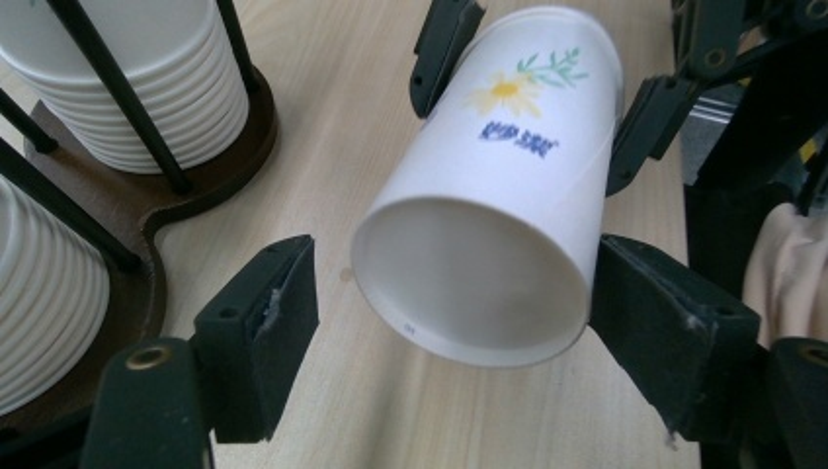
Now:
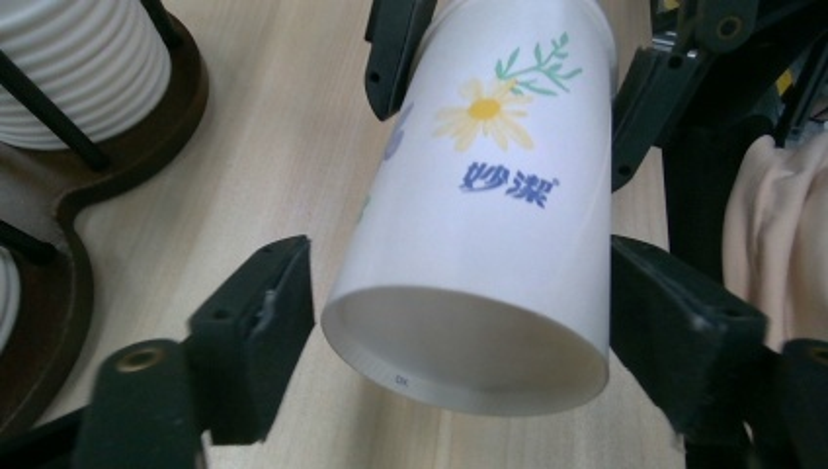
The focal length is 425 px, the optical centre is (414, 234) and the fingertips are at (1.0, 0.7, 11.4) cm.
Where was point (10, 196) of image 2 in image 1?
[106, 211]
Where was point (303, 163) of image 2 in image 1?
[356, 199]
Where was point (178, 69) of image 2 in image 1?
[254, 111]
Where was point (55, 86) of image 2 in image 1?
[163, 121]
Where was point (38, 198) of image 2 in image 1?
[129, 214]
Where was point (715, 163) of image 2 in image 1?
[736, 225]
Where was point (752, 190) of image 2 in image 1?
[772, 254]
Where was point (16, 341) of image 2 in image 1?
[100, 341]
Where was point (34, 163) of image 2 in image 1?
[129, 184]
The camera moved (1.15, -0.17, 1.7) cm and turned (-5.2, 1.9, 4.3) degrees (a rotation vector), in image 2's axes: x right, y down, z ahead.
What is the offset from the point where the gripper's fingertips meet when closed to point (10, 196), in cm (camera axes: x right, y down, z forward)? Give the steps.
In image 1: (106, 211)
Lens distortion: small
Corrected for the turn = (106, 211) rotated by (5.2, -1.9, -4.3) degrees = (79, 196)
Disparity in x = 79 - 10 = 69 px
Pixels from centre = 79 - 414 = -335 px
Depth = (focal length * move right - pixels from centre * move ahead) / disparity = (425 * 1.15 - (-335) * 1.7) / 69 = (488.75 - (-569.5)) / 69 = 1058.25 / 69 = 15.3 cm
Right of the camera ~ -14.7 cm
Down from the camera ~ -1.4 cm
Offset = (right, down, depth) - fingertips = (-14.7, -1.4, 15.3) - (1.0, 0.7, 11.4) = (-15.7, -2.1, 3.9) cm
Between the fingers? no
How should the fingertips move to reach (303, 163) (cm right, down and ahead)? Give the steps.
In image 1: (356, 199)
Lens distortion: small
Corrected for the turn = (356, 199) rotated by (5.2, -1.9, -4.3) degrees = (337, 165)
Disparity in x = 337 - 303 = 34 px
Pixels from centre = 337 - 414 = -77 px
Depth = (focal length * move right - pixels from centre * move ahead) / disparity = (425 * 1.15 - (-77) * 1.7) / 34 = (488.75 - (-130.9)) / 34 = 619.65 / 34 = 18.2 cm
Right of the camera = (x - centre x) * depth / focal length = (303 - 414) * 18.2 / 425 = -4.8 cm
Down from the camera = (y - centre y) * depth / focal length = (163 - 234) * 18.2 / 425 = -3.0 cm
Offset = (right, down, depth) - fingertips = (-4.8, -3.0, 18.2) - (1.0, 0.7, 11.4) = (-5.8, -3.7, 6.8) cm
Between the fingers? no
